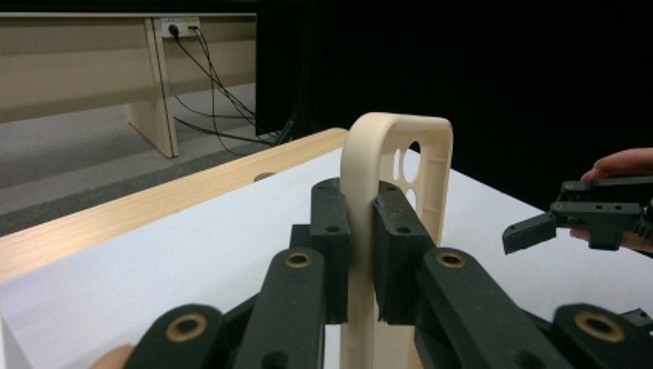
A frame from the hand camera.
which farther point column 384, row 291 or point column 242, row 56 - Point column 242, row 56
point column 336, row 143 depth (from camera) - 25in
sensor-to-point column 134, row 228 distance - 16in
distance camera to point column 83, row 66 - 51in
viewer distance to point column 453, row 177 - 21in
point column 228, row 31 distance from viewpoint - 63in
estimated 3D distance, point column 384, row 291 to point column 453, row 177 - 20in
